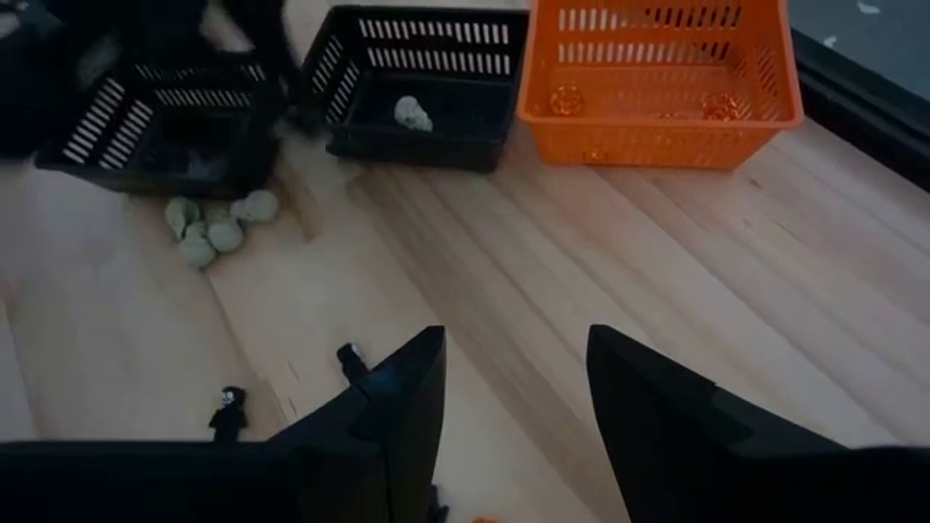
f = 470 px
**Question:** If the image were rotated by two quarter turns, would the black tray located at 160,125 sit on the right or left?
**Answer:** Right

**Question:** To move the orange tray located at 660,80 closer to the middle of the picture, which way would it have to go, left or right?
**Answer:** Left

